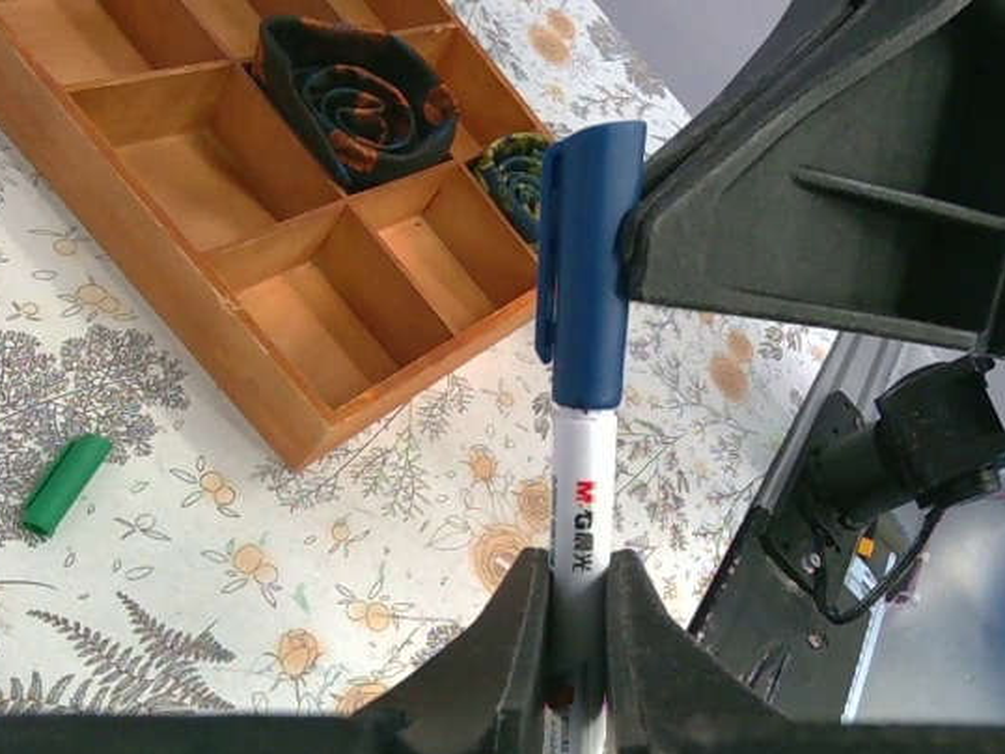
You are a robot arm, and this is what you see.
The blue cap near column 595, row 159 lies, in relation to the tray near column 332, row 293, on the right side of it in the image.
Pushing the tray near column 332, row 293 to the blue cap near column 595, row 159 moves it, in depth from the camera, closer
